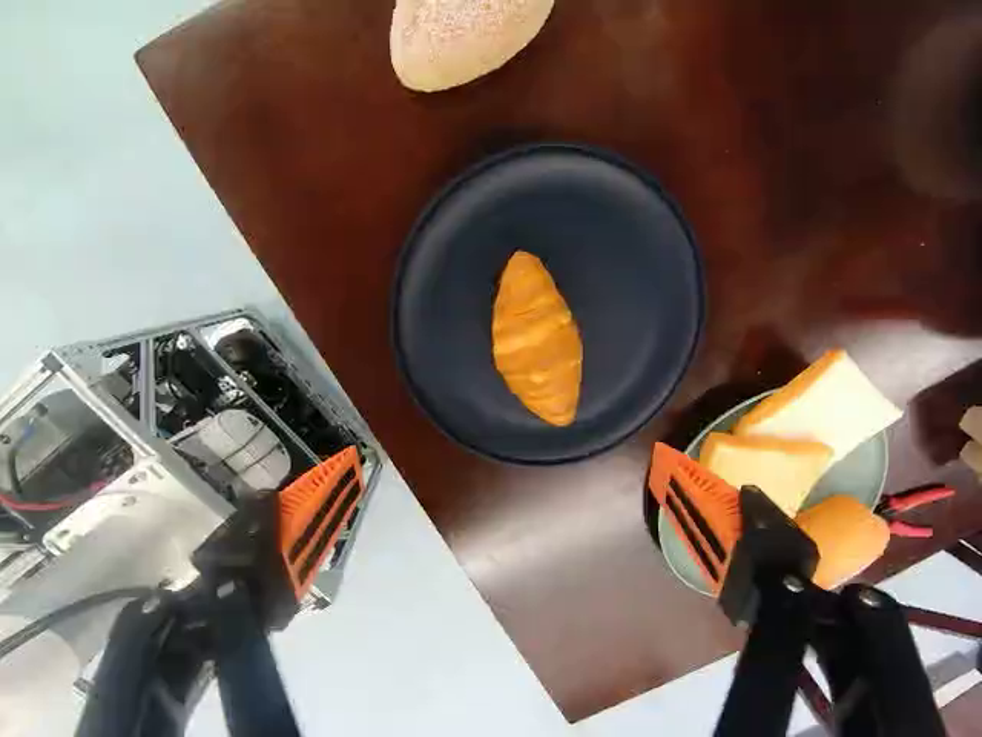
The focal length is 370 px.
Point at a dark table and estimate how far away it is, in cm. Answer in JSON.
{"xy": [537, 616], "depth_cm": 41.0}
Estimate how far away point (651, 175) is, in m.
0.27
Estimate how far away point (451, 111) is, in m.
0.26
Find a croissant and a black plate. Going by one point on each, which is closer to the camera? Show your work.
Croissant: pixel (537, 343), depth ≈ 26.7 cm
Black plate: pixel (629, 307), depth ≈ 30.9 cm
Compare the depths: 26.7 < 30.9
Closer to the camera: croissant
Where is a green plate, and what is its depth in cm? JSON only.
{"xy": [870, 469], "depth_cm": 37.9}
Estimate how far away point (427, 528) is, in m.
1.24
